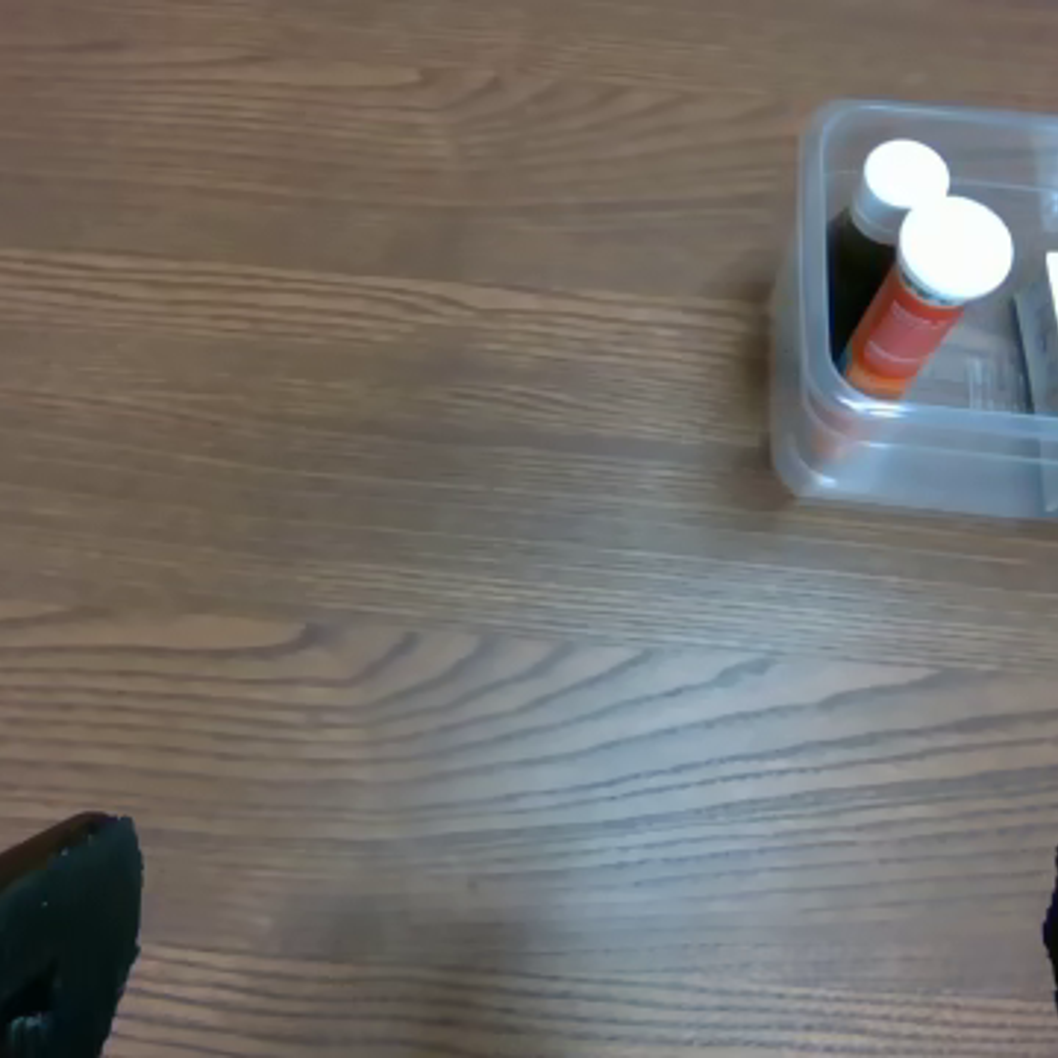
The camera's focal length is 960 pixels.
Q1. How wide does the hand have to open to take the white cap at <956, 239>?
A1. 3.4cm

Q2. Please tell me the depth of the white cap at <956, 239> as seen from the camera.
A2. 28.6cm

